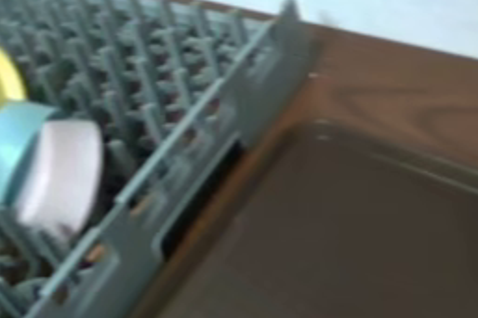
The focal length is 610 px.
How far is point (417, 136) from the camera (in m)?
0.608
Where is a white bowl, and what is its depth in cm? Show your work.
Location: (56, 201)
Endpoints: (46, 230), (82, 121)
Span in the image = sqrt((82 - 46)**2 + (230 - 121)**2) = 115 px
Physical span ~ 10.4 cm
Distance from the camera = focal length * physical span / span in the image = 610 * 10.4 / 115 = 55.2 cm
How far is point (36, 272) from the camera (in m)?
0.578
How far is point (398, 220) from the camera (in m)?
0.543
